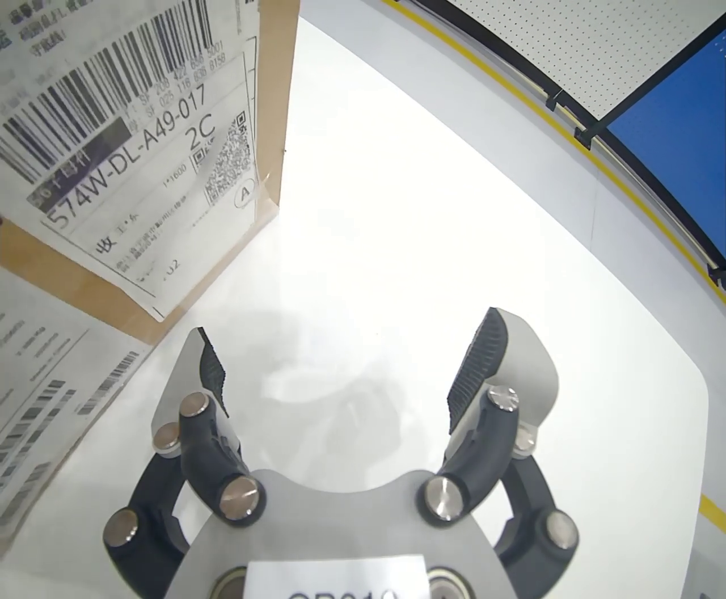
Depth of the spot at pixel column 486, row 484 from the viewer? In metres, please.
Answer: Somewhere near 0.060 metres.
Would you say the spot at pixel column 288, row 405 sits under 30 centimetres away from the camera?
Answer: yep
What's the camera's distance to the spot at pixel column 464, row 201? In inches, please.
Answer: It's roughly 9.6 inches from the lens.
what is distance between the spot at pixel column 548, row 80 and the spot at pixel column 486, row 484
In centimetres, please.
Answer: ~231.6 centimetres
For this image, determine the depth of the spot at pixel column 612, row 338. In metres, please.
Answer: Somewhere near 0.245 metres.
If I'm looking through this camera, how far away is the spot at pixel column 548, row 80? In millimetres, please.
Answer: Roughly 1504 millimetres from the viewpoint.
